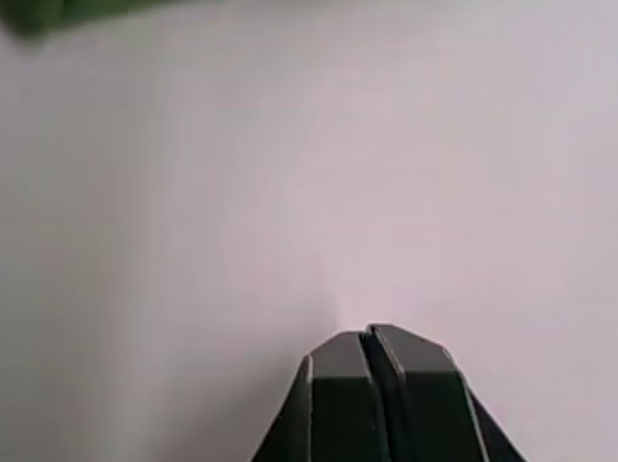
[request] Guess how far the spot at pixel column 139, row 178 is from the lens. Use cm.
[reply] approx. 12.0 cm
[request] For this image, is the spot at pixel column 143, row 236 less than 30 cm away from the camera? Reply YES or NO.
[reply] YES
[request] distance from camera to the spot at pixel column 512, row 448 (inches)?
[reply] approx. 2.6 in
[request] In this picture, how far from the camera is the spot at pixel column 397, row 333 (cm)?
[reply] approx. 8.5 cm
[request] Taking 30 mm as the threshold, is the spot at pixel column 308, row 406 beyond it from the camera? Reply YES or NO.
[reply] YES
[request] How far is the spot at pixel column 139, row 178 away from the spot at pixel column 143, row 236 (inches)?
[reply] approx. 0.4 in
